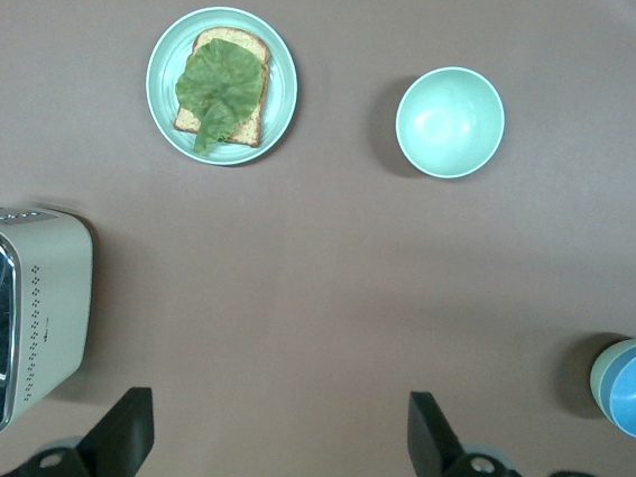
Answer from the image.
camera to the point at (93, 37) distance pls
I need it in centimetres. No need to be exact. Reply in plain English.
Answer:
The point at (93, 37) lies at roughly 59 centimetres from the camera.
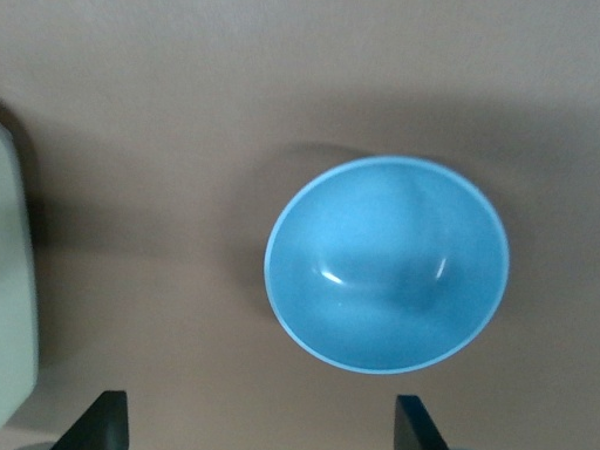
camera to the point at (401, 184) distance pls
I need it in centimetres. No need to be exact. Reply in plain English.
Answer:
The point at (401, 184) lies at roughly 28 centimetres from the camera.
